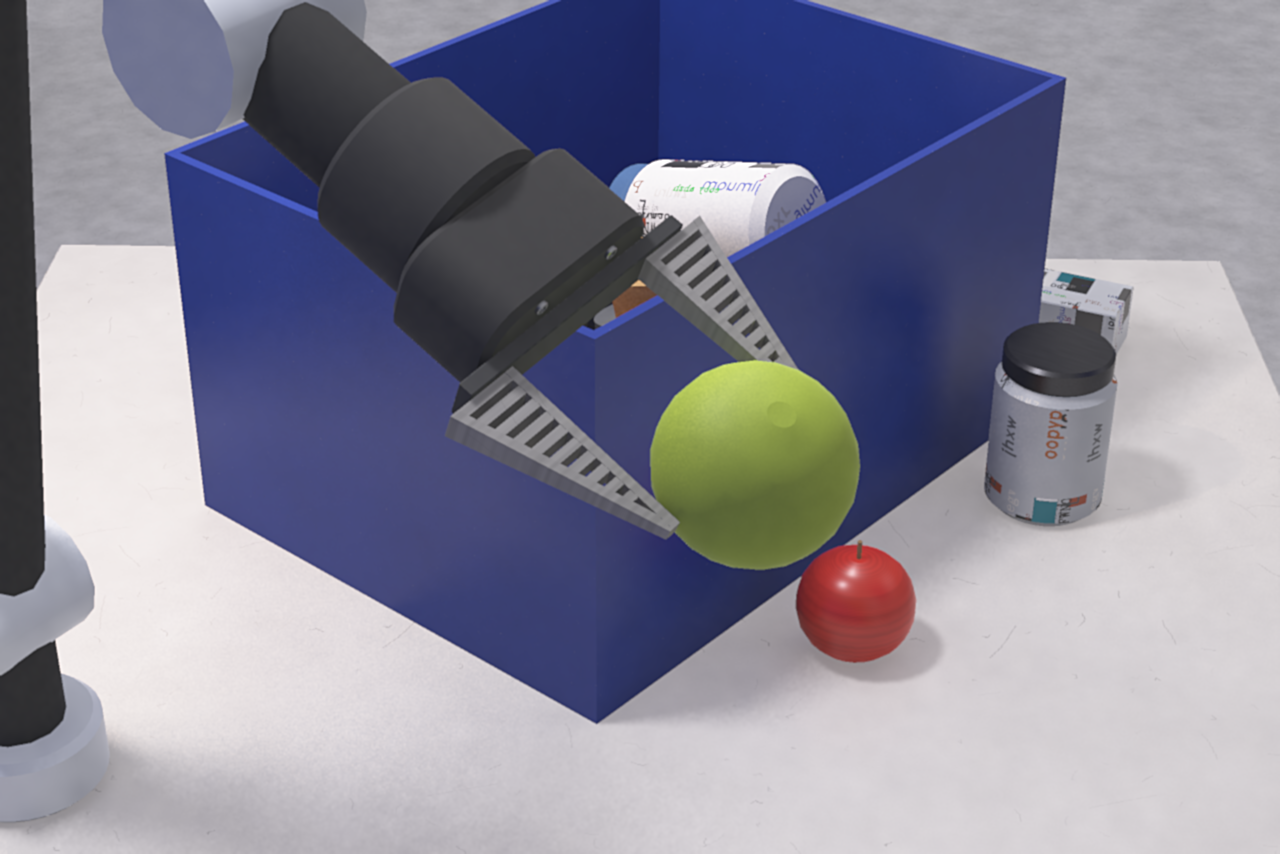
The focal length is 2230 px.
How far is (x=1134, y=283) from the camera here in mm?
1515

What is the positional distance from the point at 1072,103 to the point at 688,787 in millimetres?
2694

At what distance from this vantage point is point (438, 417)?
3.593ft

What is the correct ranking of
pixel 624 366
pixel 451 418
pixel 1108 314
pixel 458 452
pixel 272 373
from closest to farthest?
pixel 451 418, pixel 624 366, pixel 458 452, pixel 272 373, pixel 1108 314

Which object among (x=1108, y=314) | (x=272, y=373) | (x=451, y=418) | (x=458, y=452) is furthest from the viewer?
(x=1108, y=314)

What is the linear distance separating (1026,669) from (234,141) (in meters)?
0.501

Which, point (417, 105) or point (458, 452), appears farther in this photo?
point (458, 452)

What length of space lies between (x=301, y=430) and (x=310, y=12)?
0.463 metres

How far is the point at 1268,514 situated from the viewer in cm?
127.5

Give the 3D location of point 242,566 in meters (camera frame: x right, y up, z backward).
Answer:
(-0.218, -0.077, -1.225)

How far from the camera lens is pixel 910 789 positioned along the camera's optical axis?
1.070 m

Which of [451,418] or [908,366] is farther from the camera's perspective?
[908,366]

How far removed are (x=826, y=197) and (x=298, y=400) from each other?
39.8cm

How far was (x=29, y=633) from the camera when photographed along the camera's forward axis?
1.005m

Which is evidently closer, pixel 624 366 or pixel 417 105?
pixel 417 105

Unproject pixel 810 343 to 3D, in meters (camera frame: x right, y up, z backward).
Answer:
(0.087, 0.043, -1.141)

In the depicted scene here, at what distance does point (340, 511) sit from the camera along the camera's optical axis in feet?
3.891

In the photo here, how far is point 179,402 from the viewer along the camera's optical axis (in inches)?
54.07

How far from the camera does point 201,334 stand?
3.958 feet

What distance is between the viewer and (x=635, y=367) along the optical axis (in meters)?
1.027

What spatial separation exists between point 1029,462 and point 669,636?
242mm

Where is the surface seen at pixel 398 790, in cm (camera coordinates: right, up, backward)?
(-11.6, -17.4, -106.7)

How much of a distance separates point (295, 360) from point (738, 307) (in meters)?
0.466
